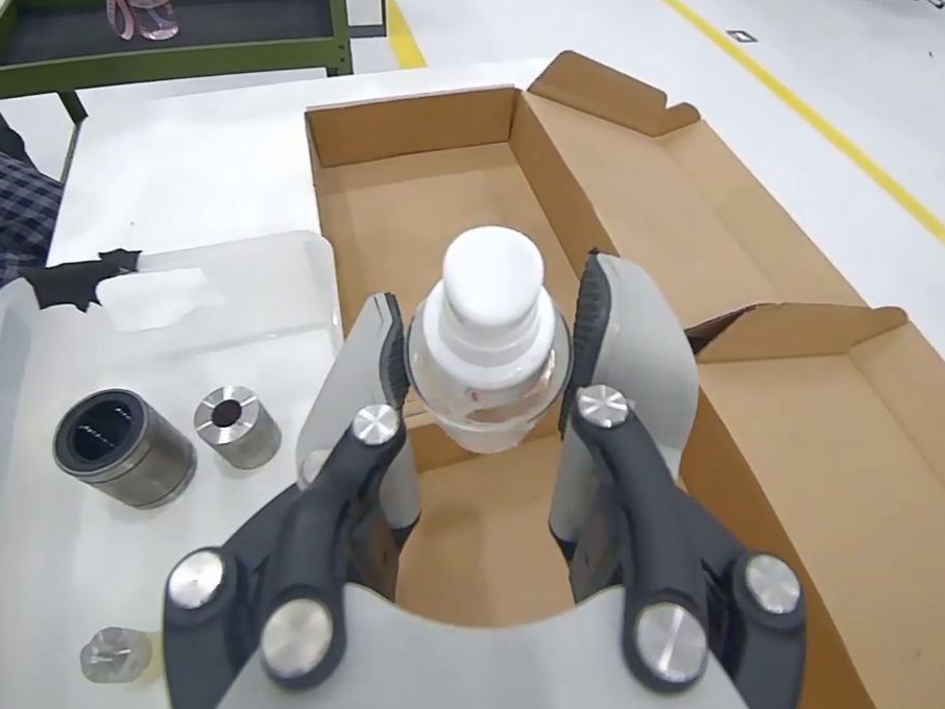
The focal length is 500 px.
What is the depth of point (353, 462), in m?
0.082
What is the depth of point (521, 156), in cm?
52.6
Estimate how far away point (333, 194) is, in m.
0.485
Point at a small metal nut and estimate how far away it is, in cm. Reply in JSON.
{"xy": [113, 654], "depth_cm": 23.4}
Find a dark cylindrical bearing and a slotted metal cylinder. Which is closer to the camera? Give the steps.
Dark cylindrical bearing: at (125, 446), depth ≈ 26.9 cm
Slotted metal cylinder: at (238, 424), depth ≈ 30.0 cm
Comparison: 26.9 < 30.0
Closer: dark cylindrical bearing
